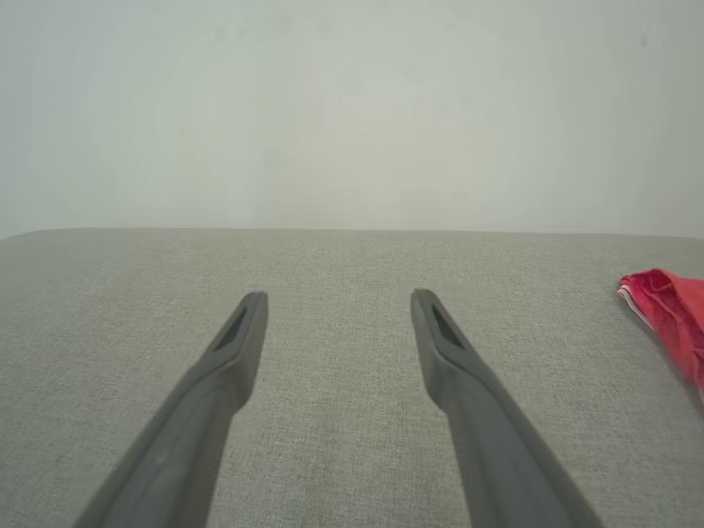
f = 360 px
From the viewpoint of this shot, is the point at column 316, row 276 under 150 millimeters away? Nope
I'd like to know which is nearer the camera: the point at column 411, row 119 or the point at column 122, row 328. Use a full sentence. Out of the point at column 411, row 119 and the point at column 122, row 328, closest to the camera is the point at column 122, row 328.
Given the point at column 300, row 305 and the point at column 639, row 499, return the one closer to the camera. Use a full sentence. Of the point at column 300, row 305 and the point at column 639, row 499, the lower depth value goes to the point at column 639, row 499.
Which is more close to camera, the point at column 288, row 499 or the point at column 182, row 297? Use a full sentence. In the comparison between the point at column 288, row 499 and the point at column 182, row 297, the closer to the camera is the point at column 288, row 499.
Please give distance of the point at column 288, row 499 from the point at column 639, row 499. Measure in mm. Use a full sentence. A string stretched from the point at column 288, row 499 to the point at column 639, row 499 would measure 164 millimeters.
